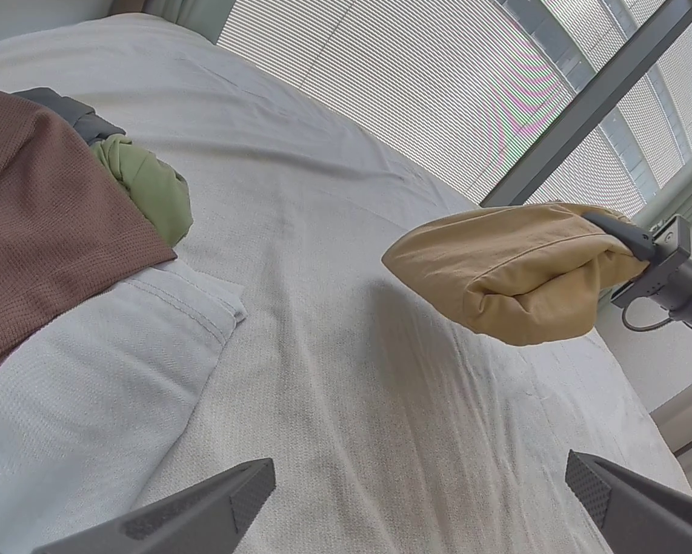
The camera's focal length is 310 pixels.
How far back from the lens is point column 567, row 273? approx. 20.6cm
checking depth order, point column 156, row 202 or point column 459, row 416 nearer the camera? point column 156, row 202
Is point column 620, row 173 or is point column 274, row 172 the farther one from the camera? point column 620, row 173
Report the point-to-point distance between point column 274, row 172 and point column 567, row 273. approx. 39.8cm
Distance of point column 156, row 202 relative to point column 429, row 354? approx. 30.9cm
